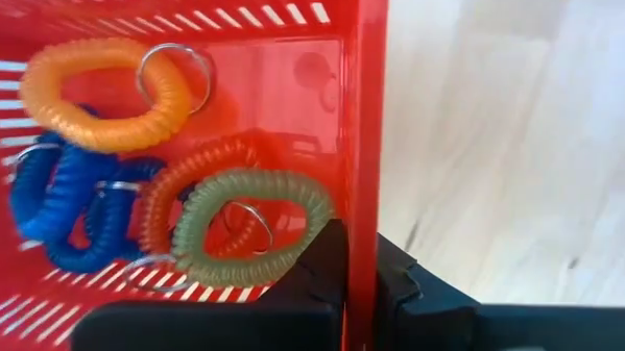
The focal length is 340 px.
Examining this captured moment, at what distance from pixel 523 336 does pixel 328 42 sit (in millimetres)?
163

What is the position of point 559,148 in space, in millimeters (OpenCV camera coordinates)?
(129, -14, 174)

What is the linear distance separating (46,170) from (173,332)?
19.1 cm

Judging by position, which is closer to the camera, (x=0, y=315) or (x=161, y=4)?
(x=161, y=4)

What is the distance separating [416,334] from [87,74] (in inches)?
8.49

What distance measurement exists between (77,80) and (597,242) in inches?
11.86

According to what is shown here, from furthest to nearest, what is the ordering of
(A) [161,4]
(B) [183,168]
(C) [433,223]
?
(C) [433,223] → (B) [183,168] → (A) [161,4]

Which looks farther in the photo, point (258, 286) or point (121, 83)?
point (121, 83)

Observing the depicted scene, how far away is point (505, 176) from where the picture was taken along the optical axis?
0.185 meters

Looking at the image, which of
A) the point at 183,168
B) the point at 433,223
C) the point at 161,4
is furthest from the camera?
the point at 433,223

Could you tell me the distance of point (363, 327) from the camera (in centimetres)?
7.4

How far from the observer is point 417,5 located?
0.581 ft

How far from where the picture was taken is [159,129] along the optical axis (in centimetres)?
16.4

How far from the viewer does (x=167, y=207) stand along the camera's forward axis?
175mm

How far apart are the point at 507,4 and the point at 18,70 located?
262 millimetres

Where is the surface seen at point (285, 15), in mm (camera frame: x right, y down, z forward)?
(-13, -75, 157)

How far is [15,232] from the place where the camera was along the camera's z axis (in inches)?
7.43

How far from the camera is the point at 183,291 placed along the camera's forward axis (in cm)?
18.4

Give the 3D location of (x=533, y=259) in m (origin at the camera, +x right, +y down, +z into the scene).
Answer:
(0.126, 0.048, 0.191)

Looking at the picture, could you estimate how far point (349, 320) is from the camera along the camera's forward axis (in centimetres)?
7.5

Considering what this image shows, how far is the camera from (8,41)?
0.593ft

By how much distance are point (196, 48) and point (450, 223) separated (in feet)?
0.572

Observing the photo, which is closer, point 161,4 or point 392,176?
point 161,4
